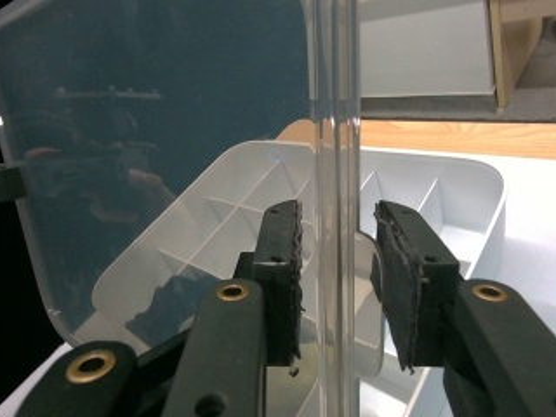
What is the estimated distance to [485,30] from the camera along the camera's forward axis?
47.13 inches

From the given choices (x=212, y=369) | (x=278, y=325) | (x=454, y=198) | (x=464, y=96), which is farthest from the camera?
(x=464, y=96)

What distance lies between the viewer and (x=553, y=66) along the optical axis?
1.385m

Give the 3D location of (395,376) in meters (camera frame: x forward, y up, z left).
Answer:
(0.237, -0.108, -0.076)

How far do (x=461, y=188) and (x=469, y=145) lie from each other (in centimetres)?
16.3

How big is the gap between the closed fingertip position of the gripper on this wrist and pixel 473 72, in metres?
1.480

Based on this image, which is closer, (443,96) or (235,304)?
(235,304)

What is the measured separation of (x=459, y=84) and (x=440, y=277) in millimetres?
1542

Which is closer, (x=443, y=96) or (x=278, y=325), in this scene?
(x=278, y=325)

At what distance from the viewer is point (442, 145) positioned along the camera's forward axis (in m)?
0.447

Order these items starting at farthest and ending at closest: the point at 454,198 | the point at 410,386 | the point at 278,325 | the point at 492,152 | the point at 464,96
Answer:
the point at 464,96, the point at 492,152, the point at 454,198, the point at 410,386, the point at 278,325

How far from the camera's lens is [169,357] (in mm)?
67

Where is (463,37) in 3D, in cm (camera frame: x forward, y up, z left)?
(125.1, 59.0, -63.8)

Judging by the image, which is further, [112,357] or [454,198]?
[454,198]

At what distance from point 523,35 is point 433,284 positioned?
1728 mm

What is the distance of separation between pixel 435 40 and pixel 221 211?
1.391 m

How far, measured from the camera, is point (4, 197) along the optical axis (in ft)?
0.941

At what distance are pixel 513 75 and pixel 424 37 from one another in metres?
0.378

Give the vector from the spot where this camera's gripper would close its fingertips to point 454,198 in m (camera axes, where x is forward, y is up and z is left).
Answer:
(0.194, 0.014, -0.130)

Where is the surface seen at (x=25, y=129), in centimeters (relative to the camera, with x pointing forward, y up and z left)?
(28.9, 5.8, 18.5)

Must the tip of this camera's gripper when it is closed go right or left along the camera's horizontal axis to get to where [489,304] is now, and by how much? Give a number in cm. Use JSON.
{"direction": "right", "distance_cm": 2.1}

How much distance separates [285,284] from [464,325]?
0.034m

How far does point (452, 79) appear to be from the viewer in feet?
4.532

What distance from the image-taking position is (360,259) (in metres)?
0.104

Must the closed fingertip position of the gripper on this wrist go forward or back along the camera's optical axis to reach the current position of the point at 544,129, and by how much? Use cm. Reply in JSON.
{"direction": "forward", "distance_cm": 28.3}

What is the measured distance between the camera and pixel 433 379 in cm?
18.8

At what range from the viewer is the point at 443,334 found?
0.076 meters
